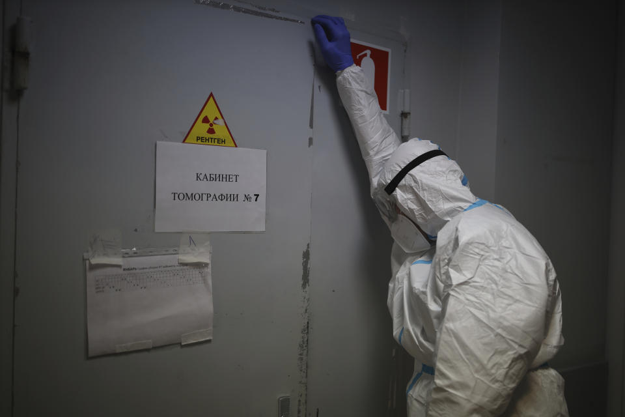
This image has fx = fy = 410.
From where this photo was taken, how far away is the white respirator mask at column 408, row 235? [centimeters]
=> Its depth is about 106.4 centimeters.
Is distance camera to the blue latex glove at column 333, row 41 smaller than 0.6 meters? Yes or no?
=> No
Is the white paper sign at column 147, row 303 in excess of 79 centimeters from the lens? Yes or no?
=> Yes
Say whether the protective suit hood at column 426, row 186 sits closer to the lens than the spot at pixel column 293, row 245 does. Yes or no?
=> Yes
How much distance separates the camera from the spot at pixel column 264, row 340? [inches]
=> Roughly 43.9 inches.
